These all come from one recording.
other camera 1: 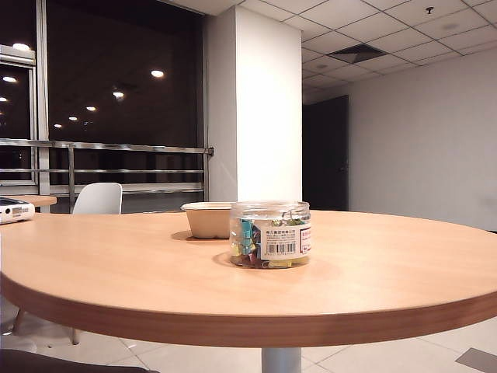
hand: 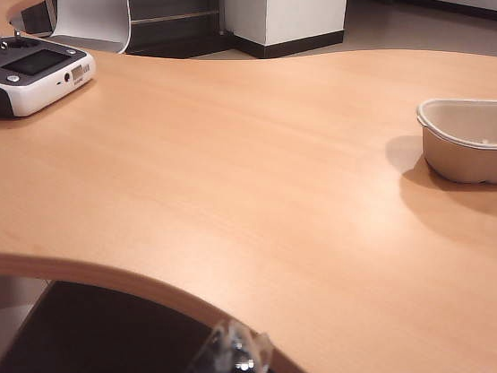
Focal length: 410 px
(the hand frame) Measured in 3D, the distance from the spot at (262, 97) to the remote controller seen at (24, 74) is 31 cm.
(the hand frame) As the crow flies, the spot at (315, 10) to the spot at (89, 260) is 344 cm.
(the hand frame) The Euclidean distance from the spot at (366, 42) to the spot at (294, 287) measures 366 cm.
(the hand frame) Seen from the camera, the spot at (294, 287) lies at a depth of 29 cm.
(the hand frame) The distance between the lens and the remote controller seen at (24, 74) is 53 cm.
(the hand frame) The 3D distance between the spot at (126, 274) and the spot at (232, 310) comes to 9 cm.
